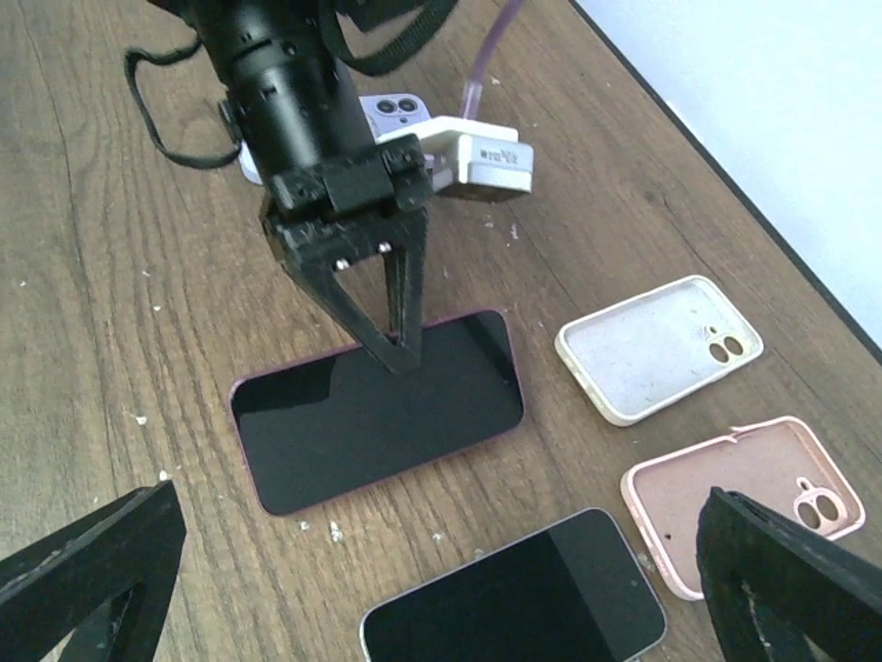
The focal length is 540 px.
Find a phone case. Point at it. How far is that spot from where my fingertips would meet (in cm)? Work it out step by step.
Where the fingertips would meet: at (447, 525), depth ≈ 9.5 cm
Phone case: at (644, 352), depth ≈ 36.7 cm
Ahead = object depth - fingertip depth = 36.7 - 9.5 = 27.2 cm
Right of the fingertips ≈ 13.9 cm
Down from the fingertips ≈ -2.0 cm
Distance = sqrt(ahead^2 + right^2 + down^2) = sqrt(27.2^2 + 13.9^2 + (-2.0)^2) = 30.6 cm
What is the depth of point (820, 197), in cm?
46.2
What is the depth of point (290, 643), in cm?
24.3
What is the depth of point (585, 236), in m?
0.420
